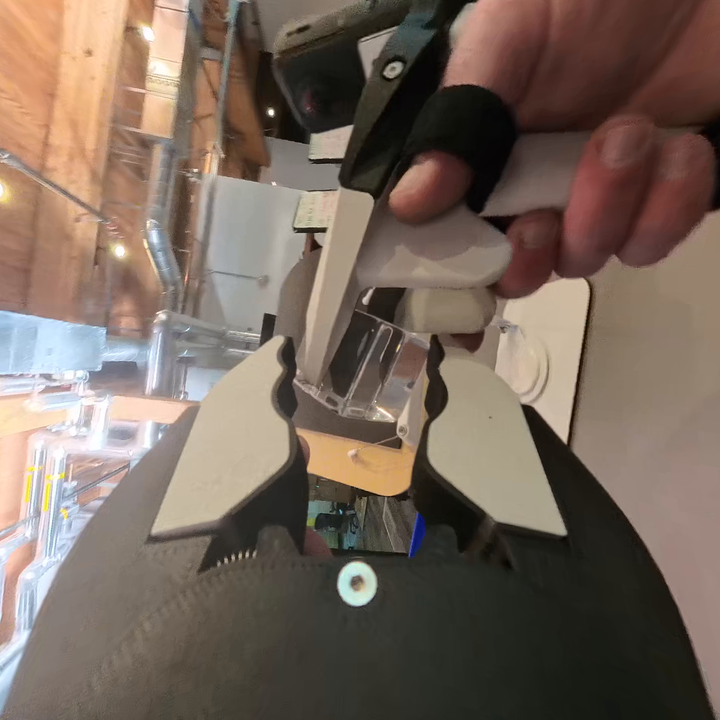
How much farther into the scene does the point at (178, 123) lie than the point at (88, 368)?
around 29.5 inches
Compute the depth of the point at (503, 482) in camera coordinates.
around 2.7 inches
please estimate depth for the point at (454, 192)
around 4.0 inches
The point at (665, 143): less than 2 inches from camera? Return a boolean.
false
